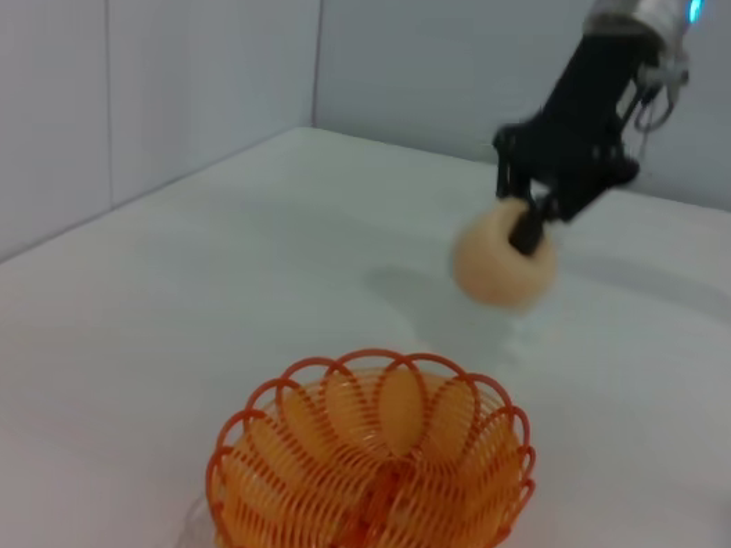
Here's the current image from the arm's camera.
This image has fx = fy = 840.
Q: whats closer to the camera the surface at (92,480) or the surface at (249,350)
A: The surface at (92,480).
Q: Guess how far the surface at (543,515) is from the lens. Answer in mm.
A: 423 mm.
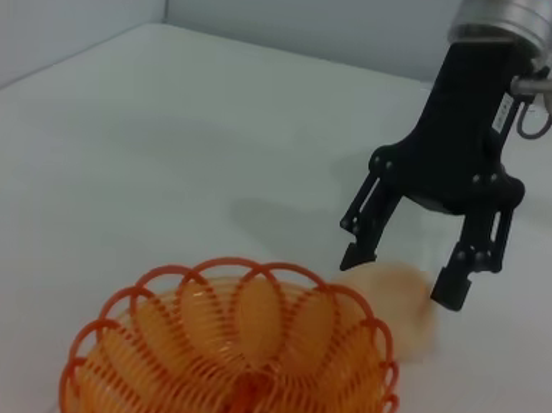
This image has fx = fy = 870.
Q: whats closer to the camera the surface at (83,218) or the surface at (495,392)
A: The surface at (495,392).
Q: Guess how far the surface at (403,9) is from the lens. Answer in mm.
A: 933 mm.
